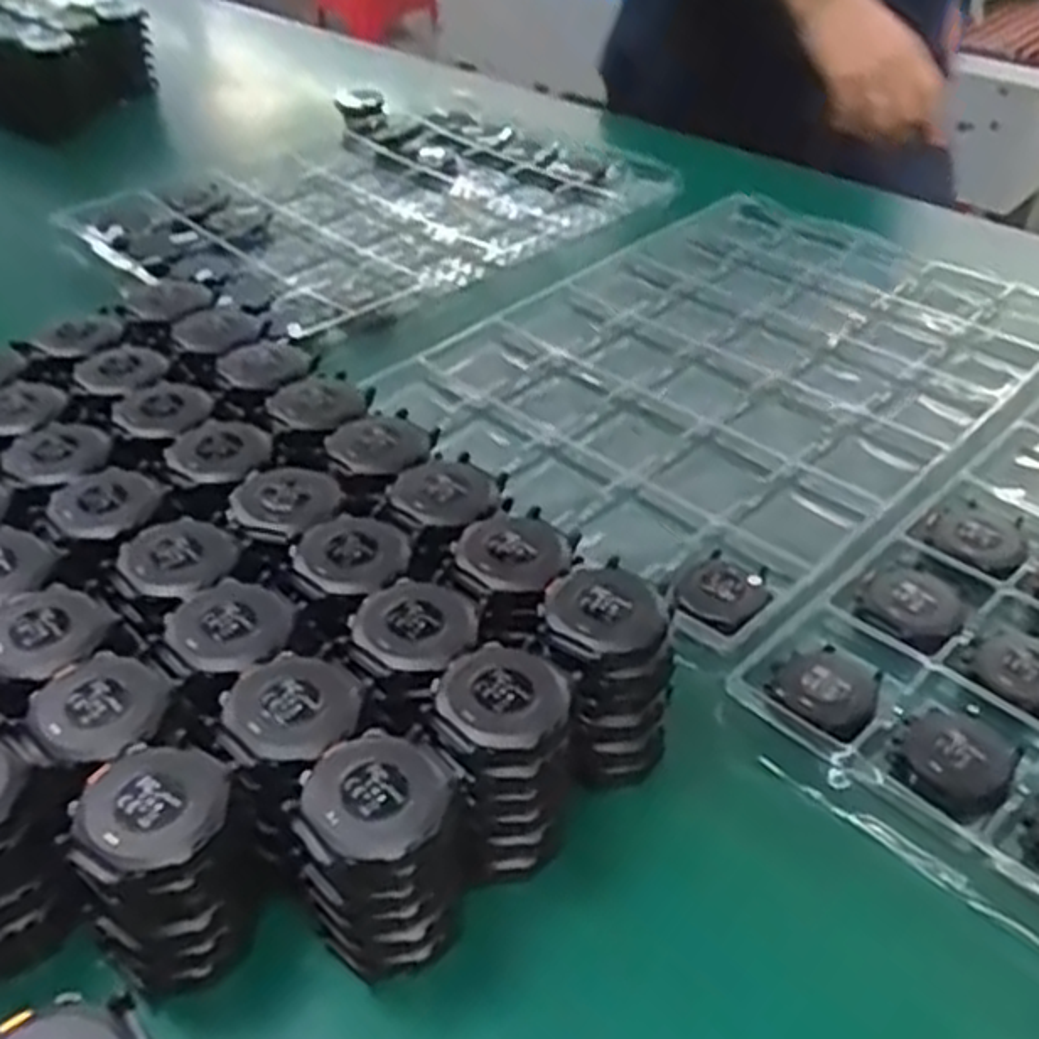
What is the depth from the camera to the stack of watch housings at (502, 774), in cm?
41.2
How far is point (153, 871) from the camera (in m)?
0.353
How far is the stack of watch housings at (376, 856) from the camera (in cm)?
37.9
